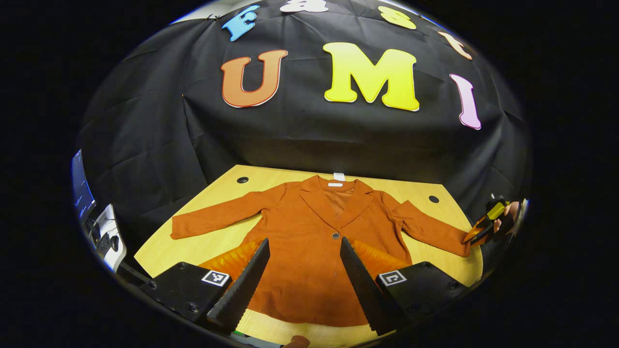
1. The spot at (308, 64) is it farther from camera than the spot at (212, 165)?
no
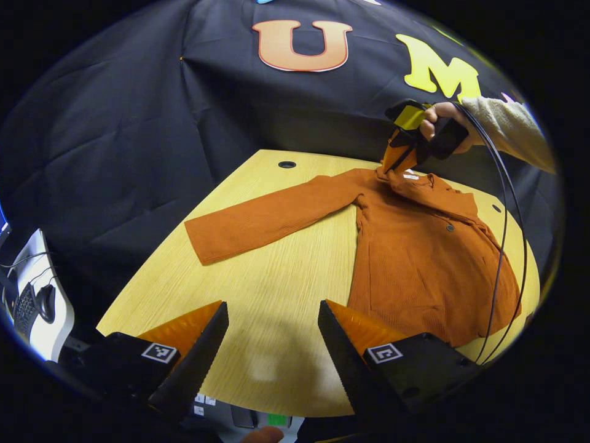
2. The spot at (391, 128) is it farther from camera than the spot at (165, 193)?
no
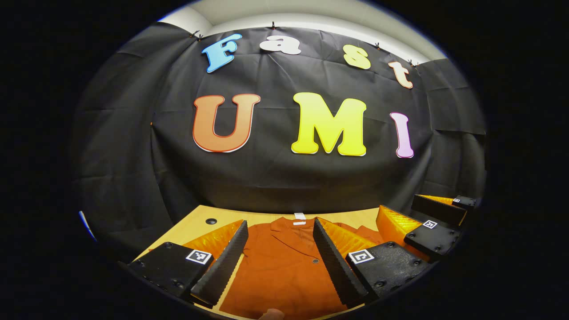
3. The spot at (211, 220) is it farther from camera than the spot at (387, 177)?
no
